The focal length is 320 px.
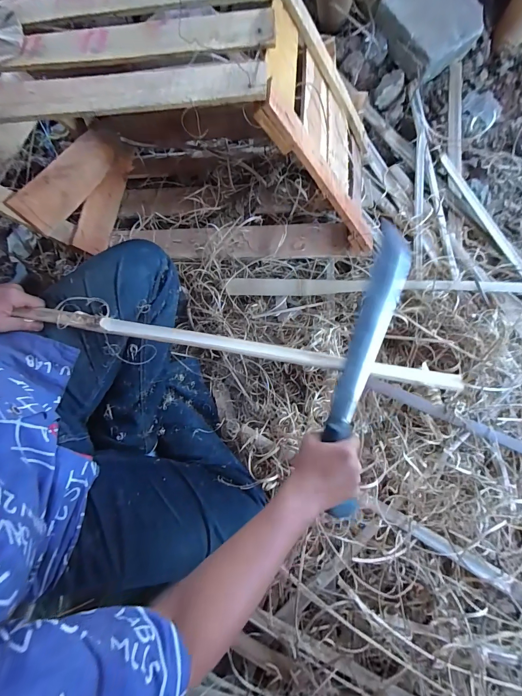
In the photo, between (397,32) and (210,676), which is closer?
(210,676)

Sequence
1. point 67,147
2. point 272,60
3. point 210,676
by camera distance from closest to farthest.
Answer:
1. point 272,60
2. point 210,676
3. point 67,147

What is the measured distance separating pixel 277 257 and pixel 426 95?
24.65 inches

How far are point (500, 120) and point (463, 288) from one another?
1.770ft

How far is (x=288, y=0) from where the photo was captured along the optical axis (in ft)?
1.631

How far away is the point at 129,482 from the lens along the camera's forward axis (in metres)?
0.501

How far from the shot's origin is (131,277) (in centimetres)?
50.9

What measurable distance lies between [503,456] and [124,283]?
0.757 m

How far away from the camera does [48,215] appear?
0.658m

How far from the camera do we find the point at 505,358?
2.043ft

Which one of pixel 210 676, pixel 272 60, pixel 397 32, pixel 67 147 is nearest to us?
pixel 272 60

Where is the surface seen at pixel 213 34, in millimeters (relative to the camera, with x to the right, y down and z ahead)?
(-68, -452, 462)

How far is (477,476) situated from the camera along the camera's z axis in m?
0.595

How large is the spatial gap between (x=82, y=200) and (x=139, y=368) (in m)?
0.413

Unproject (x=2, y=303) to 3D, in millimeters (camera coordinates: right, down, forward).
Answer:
(-387, -66, 474)

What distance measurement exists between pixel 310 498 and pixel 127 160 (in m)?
0.836

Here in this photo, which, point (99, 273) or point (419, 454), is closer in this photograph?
point (99, 273)

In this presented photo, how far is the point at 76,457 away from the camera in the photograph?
0.453m

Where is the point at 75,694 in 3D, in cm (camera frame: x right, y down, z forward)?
(-12.3, 23.0, 20.9)

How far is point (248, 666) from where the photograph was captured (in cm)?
54.4

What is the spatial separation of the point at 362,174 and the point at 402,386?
1.581 ft

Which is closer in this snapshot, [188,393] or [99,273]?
[99,273]

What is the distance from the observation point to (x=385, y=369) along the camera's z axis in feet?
1.471
